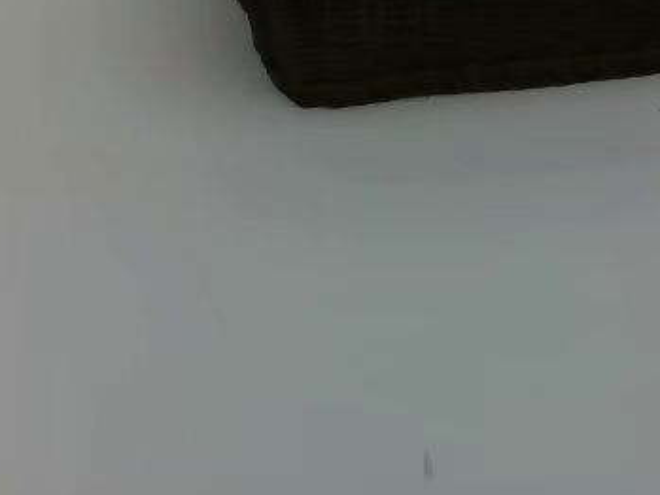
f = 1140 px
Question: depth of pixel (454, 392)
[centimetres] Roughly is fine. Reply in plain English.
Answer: 45 centimeters or so.

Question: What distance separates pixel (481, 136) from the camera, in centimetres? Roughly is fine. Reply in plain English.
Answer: 54 centimeters or so.

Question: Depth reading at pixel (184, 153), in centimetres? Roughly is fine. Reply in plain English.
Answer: About 53 centimeters.

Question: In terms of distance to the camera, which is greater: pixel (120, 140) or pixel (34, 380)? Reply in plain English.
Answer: I'd go with pixel (120, 140).

